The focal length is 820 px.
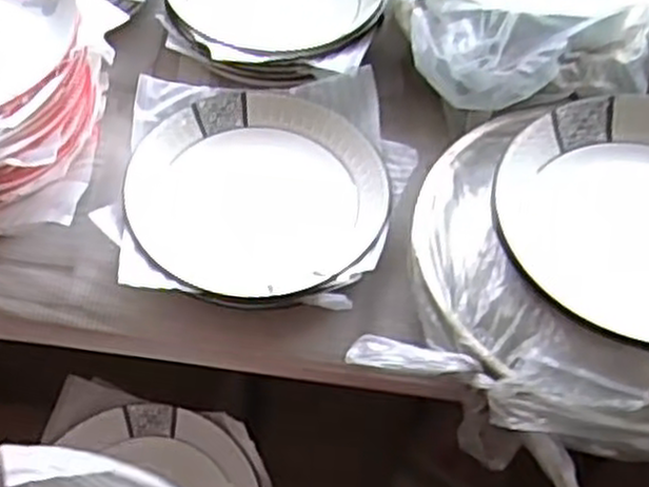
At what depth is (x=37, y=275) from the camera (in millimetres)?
623

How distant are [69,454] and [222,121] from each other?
0.303 metres

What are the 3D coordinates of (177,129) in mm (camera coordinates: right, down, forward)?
(-122, -95, 675)

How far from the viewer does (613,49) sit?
666mm

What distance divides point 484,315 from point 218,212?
0.220 m

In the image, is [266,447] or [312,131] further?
[266,447]

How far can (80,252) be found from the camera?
64.0 cm

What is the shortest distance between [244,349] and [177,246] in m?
0.094

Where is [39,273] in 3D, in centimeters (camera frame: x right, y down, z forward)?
(-22.3, 2.3, 62.4)

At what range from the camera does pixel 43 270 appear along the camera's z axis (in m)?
0.626

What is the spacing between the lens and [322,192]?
0.673 m

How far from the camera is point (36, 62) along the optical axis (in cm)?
56.9

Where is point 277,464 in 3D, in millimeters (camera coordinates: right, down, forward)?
(-48, 223, 826)

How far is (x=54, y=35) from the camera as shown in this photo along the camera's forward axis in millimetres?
586

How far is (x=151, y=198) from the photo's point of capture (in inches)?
24.79

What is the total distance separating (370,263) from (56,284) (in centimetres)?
24.3

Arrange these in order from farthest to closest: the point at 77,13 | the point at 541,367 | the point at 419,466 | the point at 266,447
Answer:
1. the point at 266,447
2. the point at 419,466
3. the point at 77,13
4. the point at 541,367

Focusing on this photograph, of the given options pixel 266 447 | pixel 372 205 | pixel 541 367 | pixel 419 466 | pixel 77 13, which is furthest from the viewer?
pixel 266 447

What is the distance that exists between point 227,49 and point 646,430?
0.419 m

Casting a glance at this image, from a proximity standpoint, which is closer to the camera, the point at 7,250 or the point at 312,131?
the point at 7,250

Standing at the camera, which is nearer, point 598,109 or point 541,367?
point 541,367

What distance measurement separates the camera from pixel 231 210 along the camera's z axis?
0.647 m

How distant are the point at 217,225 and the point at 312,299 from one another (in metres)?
0.105
